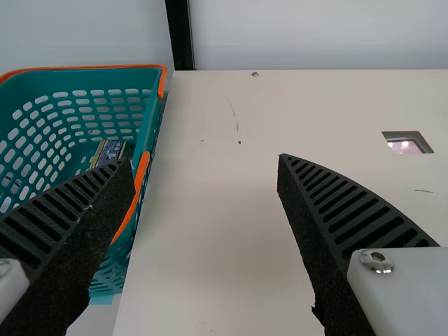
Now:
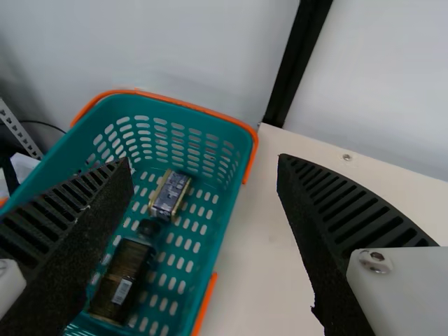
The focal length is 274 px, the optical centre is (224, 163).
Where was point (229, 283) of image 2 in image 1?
[172, 182]
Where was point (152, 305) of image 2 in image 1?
hidden
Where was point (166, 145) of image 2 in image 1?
[95, 119]
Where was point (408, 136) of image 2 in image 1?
[298, 43]
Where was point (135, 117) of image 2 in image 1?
[53, 95]
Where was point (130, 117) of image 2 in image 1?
[48, 96]
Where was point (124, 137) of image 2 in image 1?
[48, 118]
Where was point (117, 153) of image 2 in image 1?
[44, 134]
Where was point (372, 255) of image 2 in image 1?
on the gripper
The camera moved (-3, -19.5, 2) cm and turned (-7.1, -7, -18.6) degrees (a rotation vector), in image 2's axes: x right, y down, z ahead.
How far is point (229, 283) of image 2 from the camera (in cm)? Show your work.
In image 1: (172, 182)
Lens distortion: small
Corrected for the turn = (172, 182) rotated by (7.1, 7, 18.6) degrees = (208, 137)
Parallax in y = 137 - 283 = -146 px
Pixels from centre = 137 - 163 = -26 px
Depth = (focal length * move down - pixels from centre * move ahead) / parallax = (274 * (-19.5) - (-26) * 2) / (-146) = (-5343 - (-52)) / (-146) = -5291 / (-146) = 36.2 cm
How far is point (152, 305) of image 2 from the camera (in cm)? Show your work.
In image 1: hidden, so can't triangulate
Estimated depth ~ 45.9 cm
